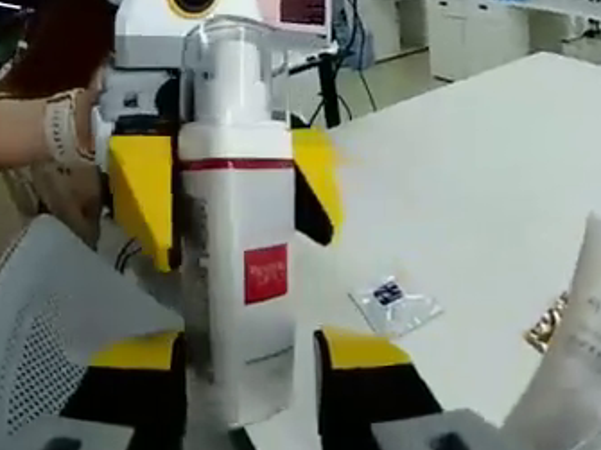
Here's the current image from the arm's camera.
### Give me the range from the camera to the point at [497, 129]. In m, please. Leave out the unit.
0.549

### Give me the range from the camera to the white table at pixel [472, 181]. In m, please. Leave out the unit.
0.449

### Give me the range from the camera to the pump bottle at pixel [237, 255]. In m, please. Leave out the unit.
0.094

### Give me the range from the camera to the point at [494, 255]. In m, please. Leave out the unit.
0.345

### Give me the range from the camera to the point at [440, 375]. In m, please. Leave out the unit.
0.259

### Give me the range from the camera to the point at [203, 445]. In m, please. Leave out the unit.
0.239

